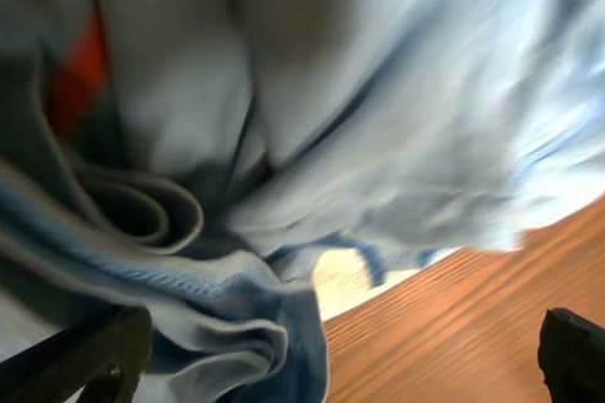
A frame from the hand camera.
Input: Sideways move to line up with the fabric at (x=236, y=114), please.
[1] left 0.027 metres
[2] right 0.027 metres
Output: [1] left 0.027 metres
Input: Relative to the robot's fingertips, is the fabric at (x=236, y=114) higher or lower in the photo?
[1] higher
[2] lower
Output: [1] higher
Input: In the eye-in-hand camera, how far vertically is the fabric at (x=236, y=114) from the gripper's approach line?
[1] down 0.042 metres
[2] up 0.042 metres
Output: [2] up 0.042 metres
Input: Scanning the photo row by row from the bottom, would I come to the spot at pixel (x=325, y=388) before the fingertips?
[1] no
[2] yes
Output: [2] yes
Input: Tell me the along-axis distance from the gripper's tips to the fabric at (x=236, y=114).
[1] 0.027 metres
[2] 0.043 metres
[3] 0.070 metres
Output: [1] 0.027 metres
